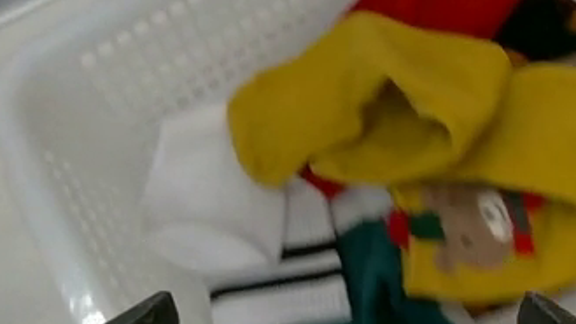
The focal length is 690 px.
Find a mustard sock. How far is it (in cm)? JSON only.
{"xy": [387, 100], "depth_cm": 33.1}
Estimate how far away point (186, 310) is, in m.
0.35
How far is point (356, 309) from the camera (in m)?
0.34
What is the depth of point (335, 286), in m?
0.35
